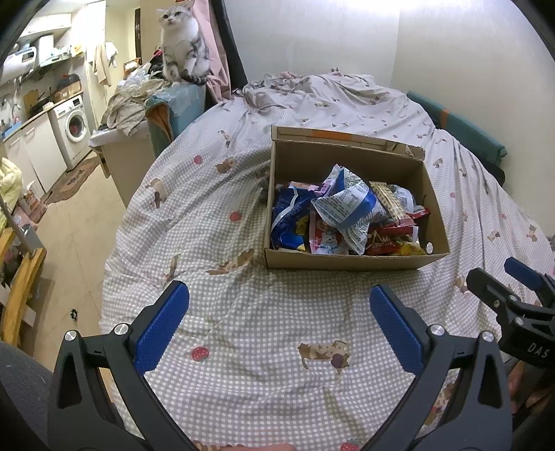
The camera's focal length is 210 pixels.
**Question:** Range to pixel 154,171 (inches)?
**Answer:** Pixel 154,171 sits about 15.4 inches away.

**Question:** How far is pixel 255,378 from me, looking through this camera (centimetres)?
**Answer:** Looks like 20.1 centimetres.

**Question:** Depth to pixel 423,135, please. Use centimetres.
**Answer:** That's 72.6 centimetres.

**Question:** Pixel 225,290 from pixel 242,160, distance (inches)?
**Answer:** Somewhere around 12.2 inches.

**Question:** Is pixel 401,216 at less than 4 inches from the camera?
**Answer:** No.

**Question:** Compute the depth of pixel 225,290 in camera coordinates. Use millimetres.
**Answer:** 266 millimetres or so.

